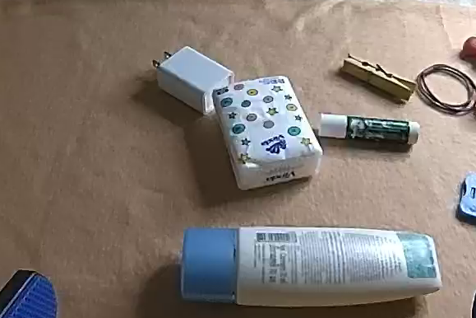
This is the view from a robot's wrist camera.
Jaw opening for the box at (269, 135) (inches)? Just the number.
2.4

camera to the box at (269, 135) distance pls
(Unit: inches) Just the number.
14.0

